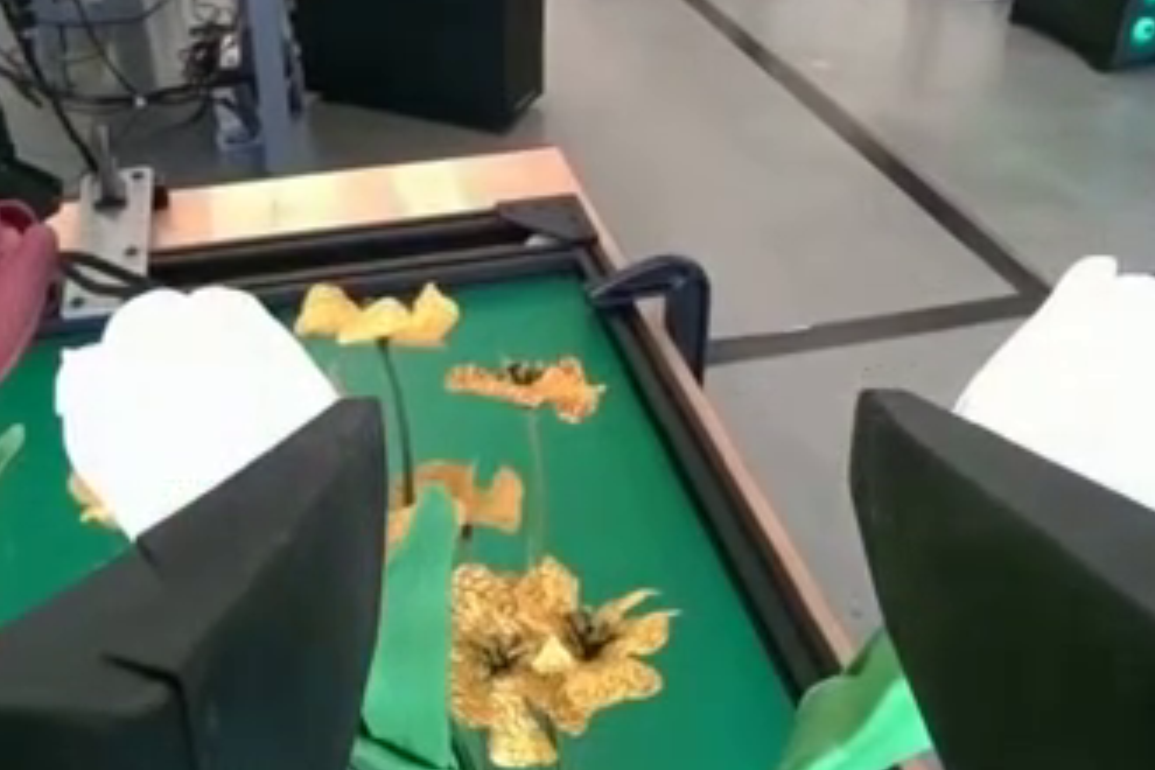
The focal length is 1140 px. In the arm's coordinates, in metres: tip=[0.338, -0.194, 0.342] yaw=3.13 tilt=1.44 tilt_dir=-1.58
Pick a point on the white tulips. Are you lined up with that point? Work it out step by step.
White tulips: at (197, 407)
Going straight down, the gripper lands: below the picture
Gap right in the picture ≈ -0.049 m
Gap up in the picture ≈ 0.037 m
Picture right, in the arm's axes = (cos(yaw), sin(yaw)) = (cos(3.13), sin(3.13)) = (-1.000, 0.012)
Picture up, in the arm's axes = (-sin(yaw), cos(yaw)) = (-0.012, -1.000)
Move = gap right × picture right + gap up × picture up = -0.049 × (-1.000, 0.012) + 0.037 × (-0.012, -1.000) = (0.049, -0.038) m
New position = tip + move = (0.338, -0.194) + (0.049, -0.038) = (0.387, -0.232) m
Distance to move = √(0.049² + (-0.038)²) = 0.062 m
Lined up (within 0.02 m)? 0.062 ≥ 0.02, so no
